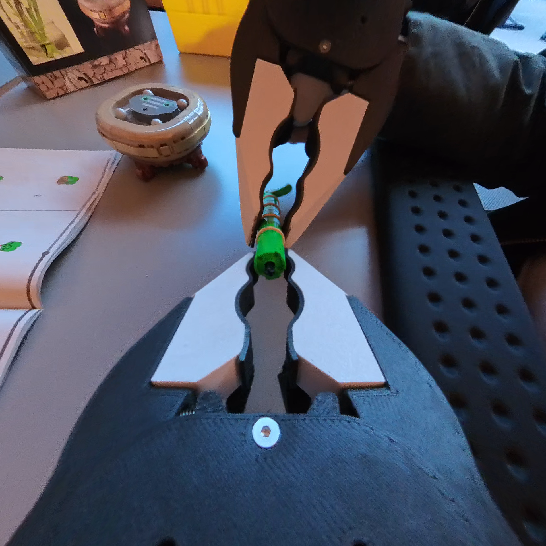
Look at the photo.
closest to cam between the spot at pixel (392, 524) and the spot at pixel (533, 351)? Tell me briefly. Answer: The spot at pixel (392, 524) is nearer.
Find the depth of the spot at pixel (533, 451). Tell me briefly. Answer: Somewhere near 12.0 cm.
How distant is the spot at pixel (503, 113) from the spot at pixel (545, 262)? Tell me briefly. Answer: About 17.8 cm, straight-line.
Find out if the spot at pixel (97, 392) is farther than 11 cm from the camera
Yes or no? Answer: No
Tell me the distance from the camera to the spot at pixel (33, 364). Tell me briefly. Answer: Somewhere near 15.2 cm.
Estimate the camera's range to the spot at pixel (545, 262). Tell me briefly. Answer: Close to 26.5 cm.
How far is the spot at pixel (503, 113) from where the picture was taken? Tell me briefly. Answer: Maybe 21.1 cm.
